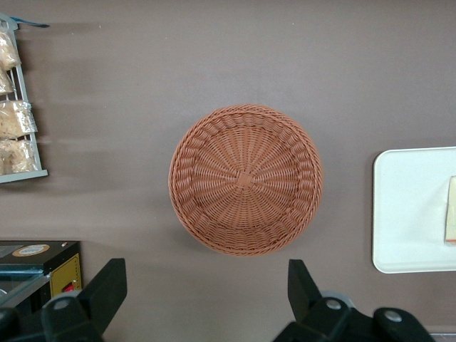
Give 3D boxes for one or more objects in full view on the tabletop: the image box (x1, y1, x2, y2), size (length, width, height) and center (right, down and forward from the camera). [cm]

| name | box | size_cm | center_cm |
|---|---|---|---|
| round wicker basket | [169, 105, 323, 256] | [28.3, 28.2, 5.8] | [3.2, 2.0, 55.2] |

